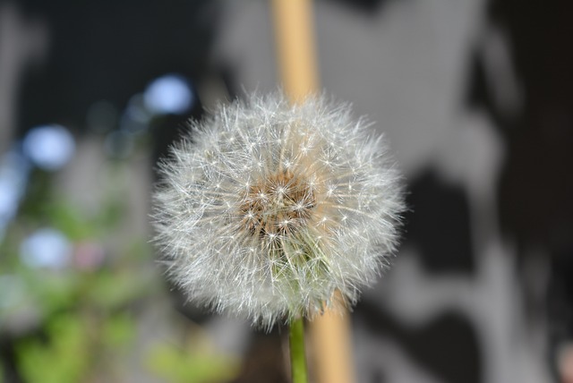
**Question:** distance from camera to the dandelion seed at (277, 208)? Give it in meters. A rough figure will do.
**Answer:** ~0.14 m

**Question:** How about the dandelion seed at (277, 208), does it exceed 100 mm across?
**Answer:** No

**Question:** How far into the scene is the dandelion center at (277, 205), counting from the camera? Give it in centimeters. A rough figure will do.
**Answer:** ~14 cm

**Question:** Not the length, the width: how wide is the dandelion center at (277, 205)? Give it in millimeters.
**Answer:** ~14 mm

